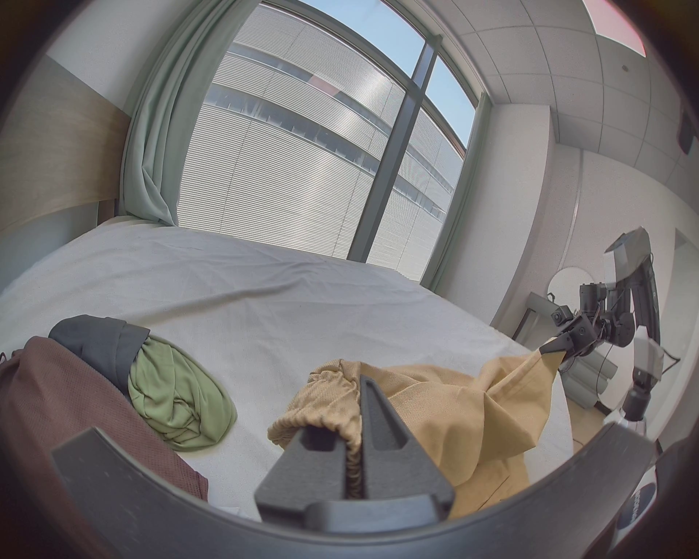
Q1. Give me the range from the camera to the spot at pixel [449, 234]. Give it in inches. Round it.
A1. Roughly 74 in.

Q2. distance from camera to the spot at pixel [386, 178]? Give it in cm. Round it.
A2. Roughly 135 cm.

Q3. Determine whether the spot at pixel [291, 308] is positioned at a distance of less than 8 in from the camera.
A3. No.

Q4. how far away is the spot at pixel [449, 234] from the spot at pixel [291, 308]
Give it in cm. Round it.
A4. Roughly 198 cm.

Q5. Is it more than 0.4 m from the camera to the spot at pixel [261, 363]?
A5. No.

